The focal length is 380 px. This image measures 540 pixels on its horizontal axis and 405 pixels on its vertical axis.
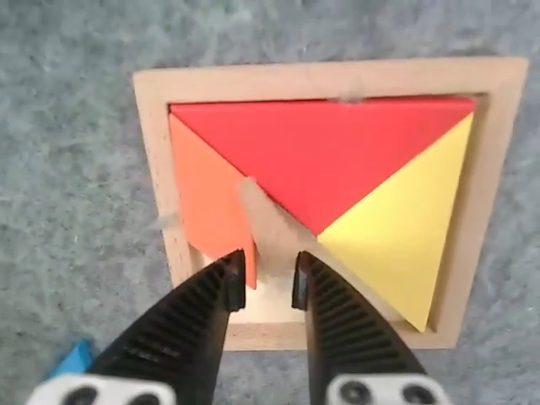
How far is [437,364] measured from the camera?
0.203m

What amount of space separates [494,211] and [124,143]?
15.3cm

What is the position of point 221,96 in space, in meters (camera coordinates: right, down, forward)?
(-0.014, -0.033, 0.126)

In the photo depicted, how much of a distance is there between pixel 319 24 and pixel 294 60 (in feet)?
0.045

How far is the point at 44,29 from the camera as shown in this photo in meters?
0.124

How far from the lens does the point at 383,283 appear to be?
16.2cm

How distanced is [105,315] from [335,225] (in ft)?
0.376

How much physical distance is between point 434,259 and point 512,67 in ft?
0.251

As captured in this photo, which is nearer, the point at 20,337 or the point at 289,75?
the point at 289,75

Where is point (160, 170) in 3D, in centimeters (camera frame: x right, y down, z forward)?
(-3.8, -1.0, 13.9)

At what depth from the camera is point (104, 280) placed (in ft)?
0.558

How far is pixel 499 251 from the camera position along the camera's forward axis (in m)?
0.172

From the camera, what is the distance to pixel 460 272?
16.2cm

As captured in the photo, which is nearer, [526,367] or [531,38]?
[531,38]

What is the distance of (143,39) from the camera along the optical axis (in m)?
0.127

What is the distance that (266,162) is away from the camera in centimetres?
13.5

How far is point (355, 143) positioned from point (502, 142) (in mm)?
53

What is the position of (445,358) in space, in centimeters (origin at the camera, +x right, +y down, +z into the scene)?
(9.4, 8.4, 20.1)

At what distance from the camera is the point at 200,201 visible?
14.3 cm

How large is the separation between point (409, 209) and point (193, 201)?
3.23 inches

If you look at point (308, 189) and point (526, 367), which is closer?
point (308, 189)
